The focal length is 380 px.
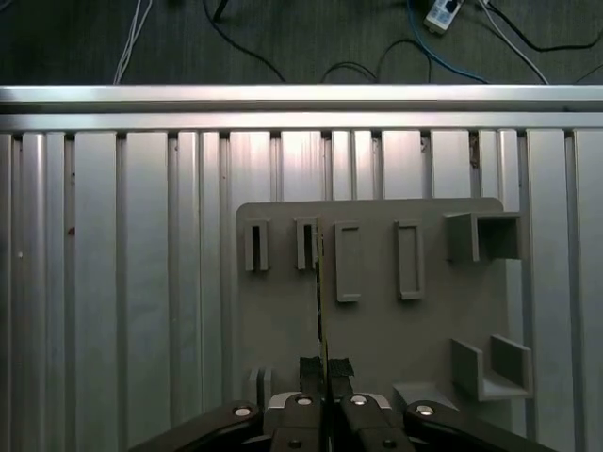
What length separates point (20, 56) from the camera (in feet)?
3.738

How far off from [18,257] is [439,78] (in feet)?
3.977

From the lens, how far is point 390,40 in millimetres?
1164

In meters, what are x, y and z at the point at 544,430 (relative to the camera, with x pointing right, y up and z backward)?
(0.194, -0.158, -0.293)

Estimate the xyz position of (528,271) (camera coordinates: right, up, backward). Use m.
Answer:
(0.184, -0.032, -0.298)

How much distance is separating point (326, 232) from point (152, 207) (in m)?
0.136

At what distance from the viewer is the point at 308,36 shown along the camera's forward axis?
1155mm

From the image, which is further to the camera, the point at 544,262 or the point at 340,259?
the point at 544,262

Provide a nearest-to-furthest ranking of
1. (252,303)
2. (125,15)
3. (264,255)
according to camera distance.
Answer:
(264,255)
(252,303)
(125,15)

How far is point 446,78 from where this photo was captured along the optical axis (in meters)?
1.170

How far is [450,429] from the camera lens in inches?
3.85

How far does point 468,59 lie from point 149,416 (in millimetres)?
1302

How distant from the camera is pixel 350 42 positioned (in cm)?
115.9

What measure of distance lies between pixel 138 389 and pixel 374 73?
112.9 cm

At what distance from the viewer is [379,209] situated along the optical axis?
28.8 centimetres

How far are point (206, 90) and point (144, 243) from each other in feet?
0.421

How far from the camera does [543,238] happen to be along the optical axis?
299 millimetres

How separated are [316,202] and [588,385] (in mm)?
263

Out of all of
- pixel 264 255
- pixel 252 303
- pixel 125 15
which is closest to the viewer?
pixel 264 255

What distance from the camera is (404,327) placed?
285 millimetres

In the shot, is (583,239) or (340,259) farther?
(583,239)

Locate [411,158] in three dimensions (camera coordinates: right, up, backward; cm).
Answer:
(8.9, 5.8, -29.7)

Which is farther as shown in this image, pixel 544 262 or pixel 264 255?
pixel 544 262
